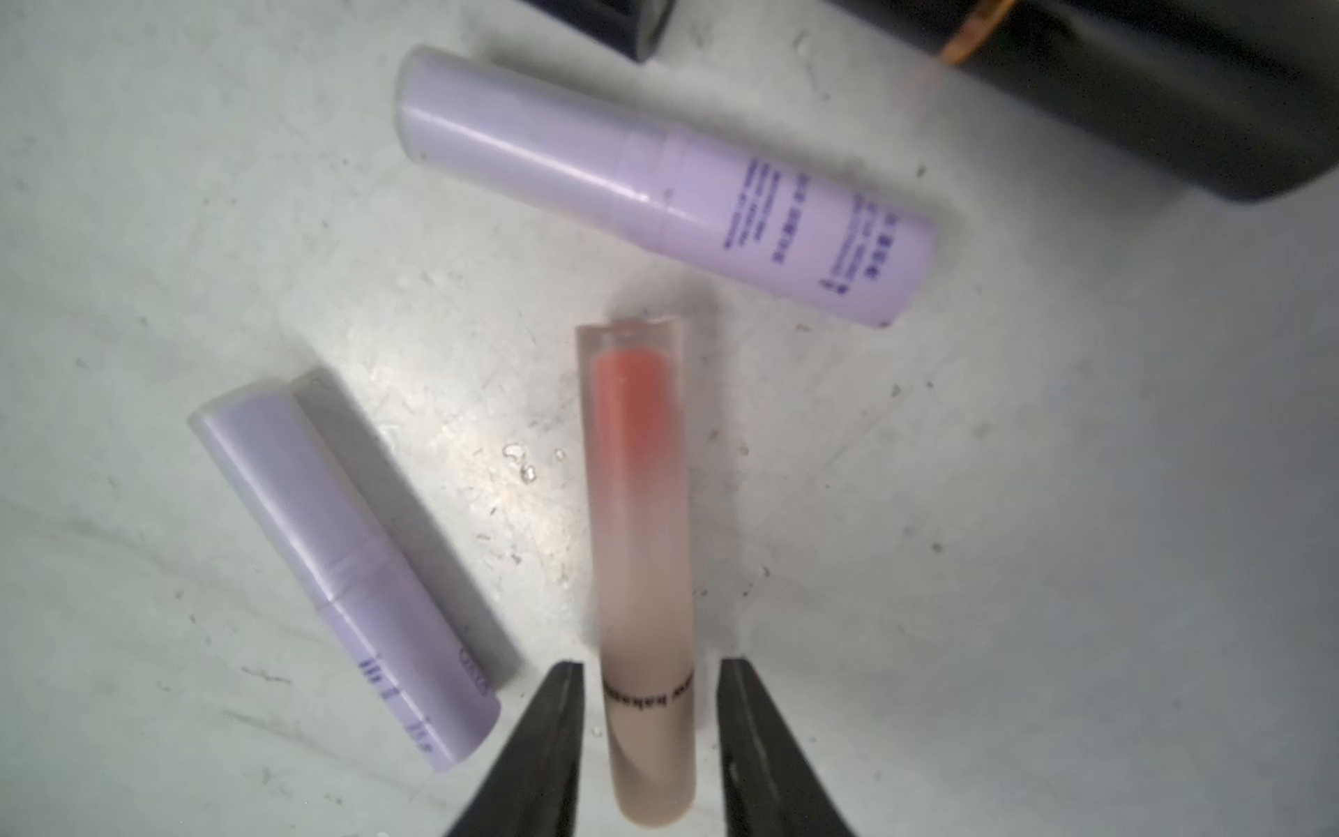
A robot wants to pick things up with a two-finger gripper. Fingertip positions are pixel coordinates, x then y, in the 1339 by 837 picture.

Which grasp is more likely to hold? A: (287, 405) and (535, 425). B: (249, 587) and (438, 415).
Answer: B

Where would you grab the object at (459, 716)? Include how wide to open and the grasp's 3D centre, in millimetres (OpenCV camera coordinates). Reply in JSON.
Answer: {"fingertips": [[337, 658], [498, 566]], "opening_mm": 48, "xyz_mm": [-52, 40, 104]}

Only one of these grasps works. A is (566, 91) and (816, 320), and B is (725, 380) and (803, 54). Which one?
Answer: B

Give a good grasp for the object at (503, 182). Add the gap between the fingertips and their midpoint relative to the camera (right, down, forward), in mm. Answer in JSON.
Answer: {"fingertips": [[642, 370], [759, 15]], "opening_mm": 55, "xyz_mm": [8, -33, 79]}

